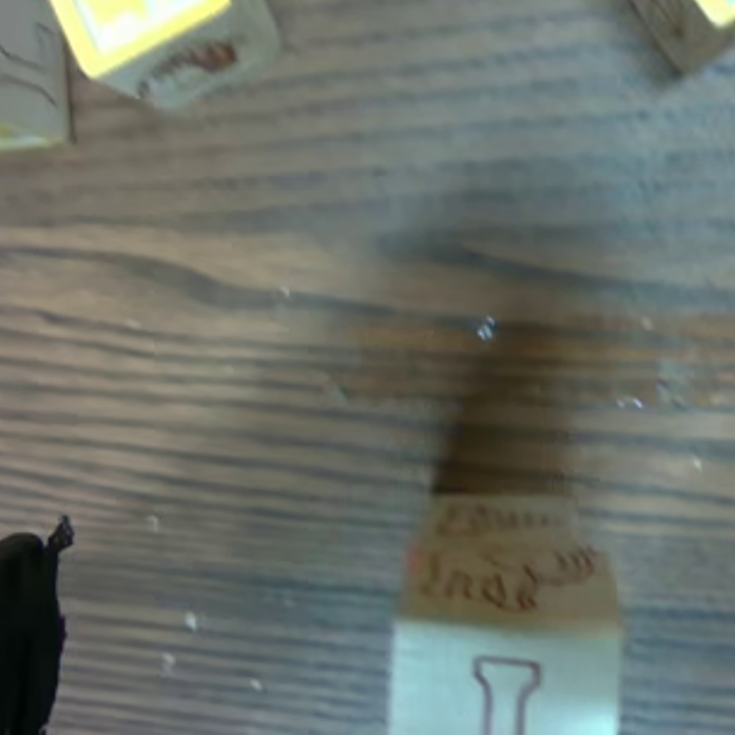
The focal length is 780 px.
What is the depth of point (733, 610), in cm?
15.8
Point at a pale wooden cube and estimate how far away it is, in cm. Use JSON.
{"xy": [507, 630], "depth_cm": 9.8}
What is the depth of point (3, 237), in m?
0.171
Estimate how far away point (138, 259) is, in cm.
16.8
